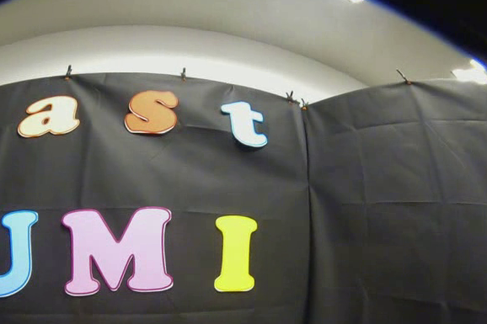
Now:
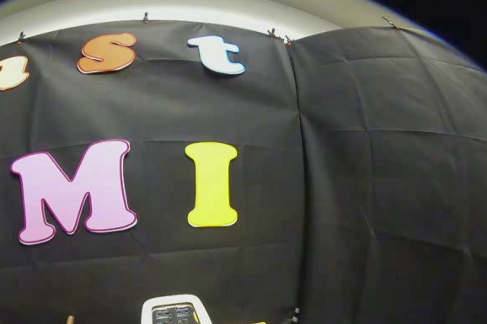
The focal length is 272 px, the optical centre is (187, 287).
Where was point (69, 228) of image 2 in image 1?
[113, 285]
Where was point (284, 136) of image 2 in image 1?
[295, 209]
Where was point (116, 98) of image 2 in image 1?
[159, 163]
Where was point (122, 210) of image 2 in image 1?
[161, 274]
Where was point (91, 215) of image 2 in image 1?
[133, 275]
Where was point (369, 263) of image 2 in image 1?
[362, 320]
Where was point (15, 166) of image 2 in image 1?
[66, 219]
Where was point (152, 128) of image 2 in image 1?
[190, 199]
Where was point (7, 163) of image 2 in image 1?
[58, 215]
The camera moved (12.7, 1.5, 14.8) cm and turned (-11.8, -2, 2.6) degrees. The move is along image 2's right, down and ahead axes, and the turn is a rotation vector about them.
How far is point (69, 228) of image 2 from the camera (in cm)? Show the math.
In image 1: (113, 285)
Lens distortion: too large to triangulate
Estimated depth ≈ 74.0 cm
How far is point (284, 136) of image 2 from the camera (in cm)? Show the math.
In image 1: (295, 209)
Lens distortion: too large to triangulate
Estimated depth ≈ 79.5 cm
